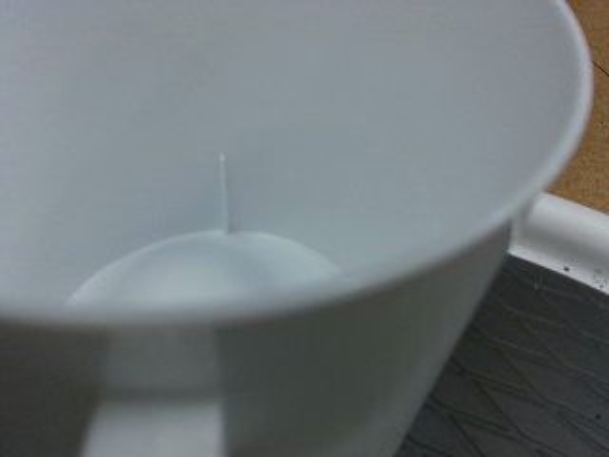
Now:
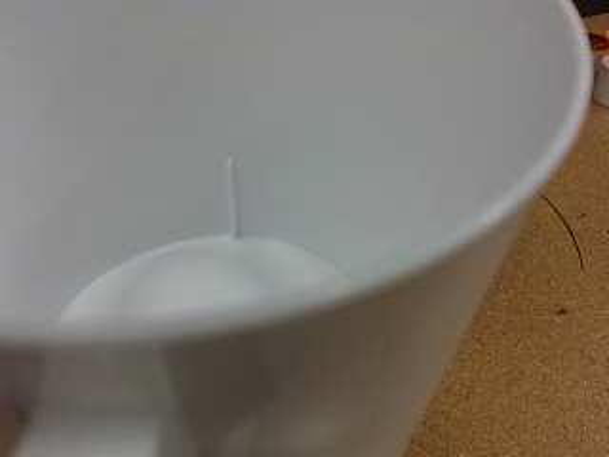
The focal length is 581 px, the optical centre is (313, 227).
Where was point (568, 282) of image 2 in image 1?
out of view
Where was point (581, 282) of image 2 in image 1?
out of view
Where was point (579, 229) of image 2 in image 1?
out of view
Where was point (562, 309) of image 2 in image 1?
out of view
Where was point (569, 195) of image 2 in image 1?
out of view
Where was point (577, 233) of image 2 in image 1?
out of view
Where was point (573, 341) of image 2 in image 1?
out of view
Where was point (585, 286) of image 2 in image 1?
out of view
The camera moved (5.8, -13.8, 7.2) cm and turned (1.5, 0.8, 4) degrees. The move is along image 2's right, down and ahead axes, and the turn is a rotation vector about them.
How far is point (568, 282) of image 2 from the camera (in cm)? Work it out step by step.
Match in image 1: out of view, so can't triangulate
Estimated depth ≈ 44.9 cm
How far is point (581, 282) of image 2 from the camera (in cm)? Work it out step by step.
Match in image 1: out of view, so can't triangulate
Estimated depth ≈ 44.9 cm
